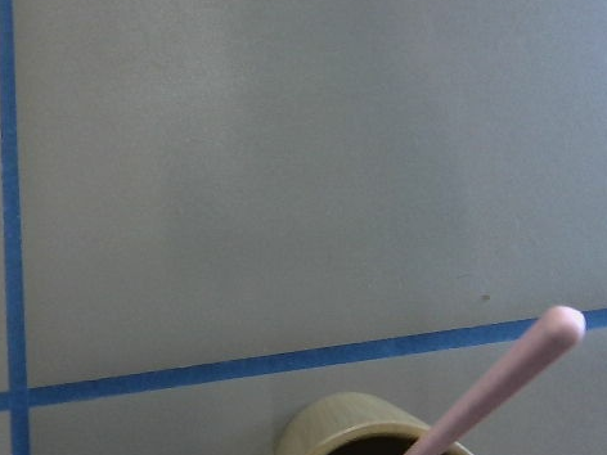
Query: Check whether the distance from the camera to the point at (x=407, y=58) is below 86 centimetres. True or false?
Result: true
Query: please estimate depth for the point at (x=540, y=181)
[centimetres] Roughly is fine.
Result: 35 centimetres
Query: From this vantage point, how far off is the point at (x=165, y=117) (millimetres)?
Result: 351 millimetres
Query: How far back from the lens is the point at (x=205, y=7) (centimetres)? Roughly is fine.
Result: 36 centimetres
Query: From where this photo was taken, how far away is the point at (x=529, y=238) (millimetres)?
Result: 345 millimetres
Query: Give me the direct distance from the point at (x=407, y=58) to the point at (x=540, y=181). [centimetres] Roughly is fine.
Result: 11 centimetres
